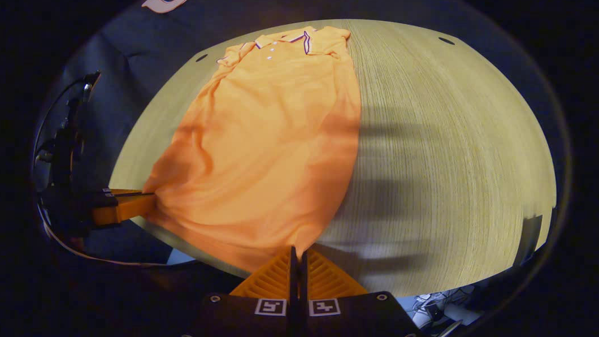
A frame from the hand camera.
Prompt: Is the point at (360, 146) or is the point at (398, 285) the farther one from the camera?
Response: the point at (360, 146)

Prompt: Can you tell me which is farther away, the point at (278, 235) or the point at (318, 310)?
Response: the point at (278, 235)

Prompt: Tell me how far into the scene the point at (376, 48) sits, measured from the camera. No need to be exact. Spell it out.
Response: two hundred forty-seven millimetres

